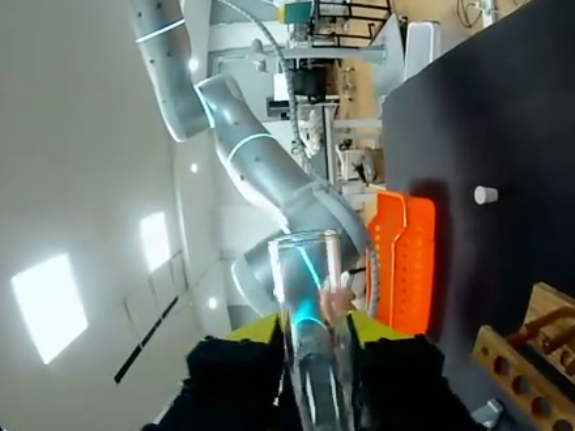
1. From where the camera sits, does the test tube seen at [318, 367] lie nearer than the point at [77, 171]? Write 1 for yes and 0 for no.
1
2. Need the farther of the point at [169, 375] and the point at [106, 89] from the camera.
The point at [169, 375].
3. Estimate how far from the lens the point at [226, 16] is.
Approximately 4.83 m.
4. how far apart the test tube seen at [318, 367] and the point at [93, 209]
Approximately 2.50 m.
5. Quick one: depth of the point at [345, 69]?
Approximately 3.84 m.
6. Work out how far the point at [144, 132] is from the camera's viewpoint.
Approximately 2.90 m.
